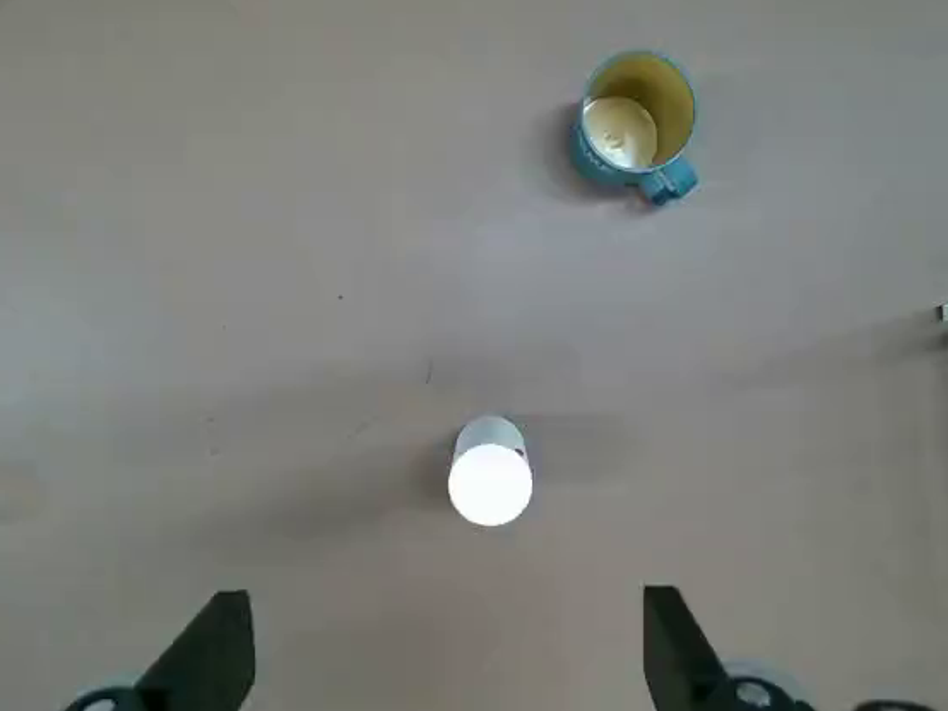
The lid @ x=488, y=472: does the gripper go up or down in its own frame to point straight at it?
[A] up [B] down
[B]
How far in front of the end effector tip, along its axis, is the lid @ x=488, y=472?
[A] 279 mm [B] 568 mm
[A]
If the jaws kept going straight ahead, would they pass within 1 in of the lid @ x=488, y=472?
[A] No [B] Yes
[A]
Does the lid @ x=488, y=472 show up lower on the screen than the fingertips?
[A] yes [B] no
[B]
